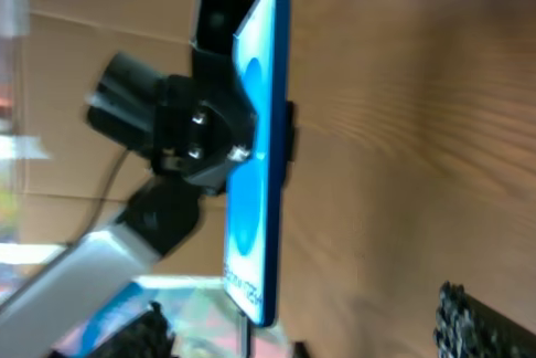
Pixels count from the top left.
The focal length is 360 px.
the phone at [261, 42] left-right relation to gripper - Left.
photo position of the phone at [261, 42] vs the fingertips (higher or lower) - Higher.
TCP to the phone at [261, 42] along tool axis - 4.3 in.
